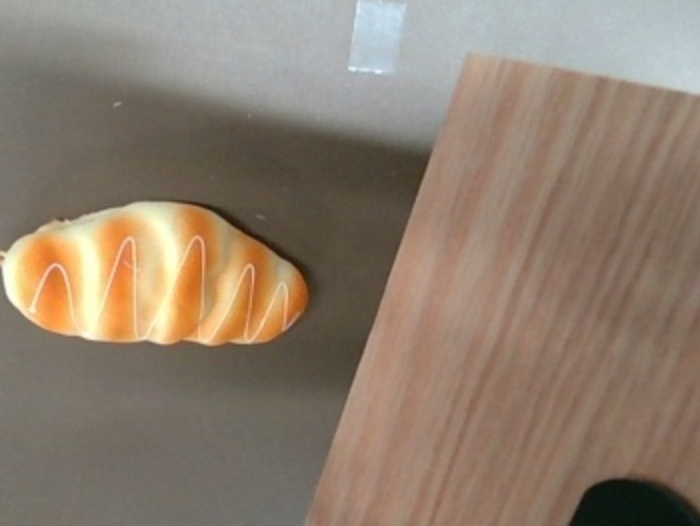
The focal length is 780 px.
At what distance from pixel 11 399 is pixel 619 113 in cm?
28.7

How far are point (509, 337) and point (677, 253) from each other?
0.039m

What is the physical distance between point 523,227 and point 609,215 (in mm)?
21

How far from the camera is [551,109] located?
0.168 m

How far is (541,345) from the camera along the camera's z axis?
0.516 feet

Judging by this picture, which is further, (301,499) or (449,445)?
(301,499)

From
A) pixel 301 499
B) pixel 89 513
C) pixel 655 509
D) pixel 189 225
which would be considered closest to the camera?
pixel 655 509

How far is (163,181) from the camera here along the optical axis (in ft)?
1.100

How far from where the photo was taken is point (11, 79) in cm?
29.6

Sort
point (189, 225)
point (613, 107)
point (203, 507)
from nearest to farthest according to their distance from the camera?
1. point (613, 107)
2. point (189, 225)
3. point (203, 507)

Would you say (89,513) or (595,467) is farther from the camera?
(89,513)

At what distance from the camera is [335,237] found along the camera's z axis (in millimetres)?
381

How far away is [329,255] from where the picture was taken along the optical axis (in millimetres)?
384

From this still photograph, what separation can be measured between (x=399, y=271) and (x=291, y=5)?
0.179 m

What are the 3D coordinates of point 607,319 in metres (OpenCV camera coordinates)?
(0.046, 0.011, 0.146)

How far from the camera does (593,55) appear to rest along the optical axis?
1.353 feet

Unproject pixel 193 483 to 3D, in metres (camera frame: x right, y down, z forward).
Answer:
(-0.082, 0.115, 0.391)

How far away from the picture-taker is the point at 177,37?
320 mm

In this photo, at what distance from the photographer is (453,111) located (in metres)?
0.194

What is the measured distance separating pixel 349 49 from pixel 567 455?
0.248 m

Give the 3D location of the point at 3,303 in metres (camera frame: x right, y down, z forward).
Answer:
(-0.149, 0.017, 0.320)

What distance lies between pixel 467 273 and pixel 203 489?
10.49 inches

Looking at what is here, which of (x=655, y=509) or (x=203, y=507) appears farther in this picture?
(x=203, y=507)
